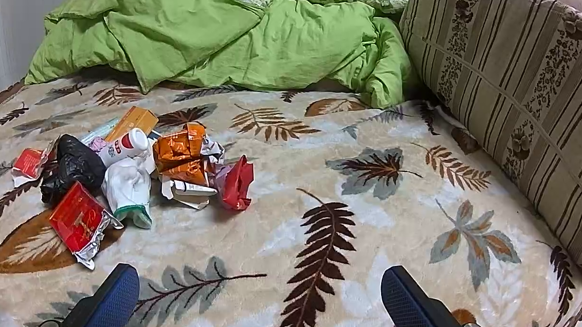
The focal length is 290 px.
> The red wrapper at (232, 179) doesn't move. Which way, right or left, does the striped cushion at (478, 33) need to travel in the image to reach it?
left
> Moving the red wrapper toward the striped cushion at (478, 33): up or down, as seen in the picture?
up
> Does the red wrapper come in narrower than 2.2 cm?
no
